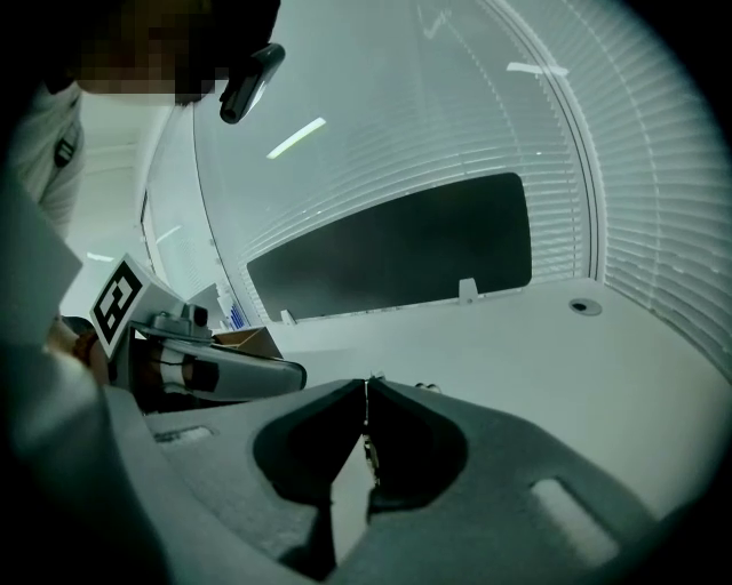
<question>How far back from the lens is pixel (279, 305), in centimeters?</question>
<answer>53.2cm or so.</answer>
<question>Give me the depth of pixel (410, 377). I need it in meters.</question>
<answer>Maybe 0.233m.</answer>
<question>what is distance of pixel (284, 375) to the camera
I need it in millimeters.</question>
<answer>The depth is 113mm.</answer>
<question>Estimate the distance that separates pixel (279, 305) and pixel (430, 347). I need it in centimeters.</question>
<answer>They're about 47.8cm apart.</answer>
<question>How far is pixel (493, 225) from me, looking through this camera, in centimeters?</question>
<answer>27.3cm.</answer>
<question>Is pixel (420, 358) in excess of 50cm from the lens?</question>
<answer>no</answer>
